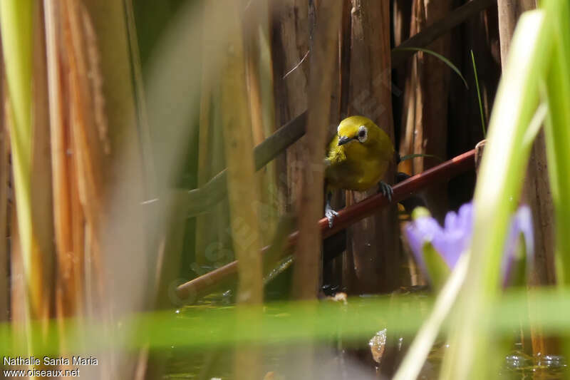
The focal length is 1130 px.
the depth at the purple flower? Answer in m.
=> 0.67
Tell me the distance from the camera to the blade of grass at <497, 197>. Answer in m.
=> 0.61
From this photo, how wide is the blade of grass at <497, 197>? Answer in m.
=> 0.02
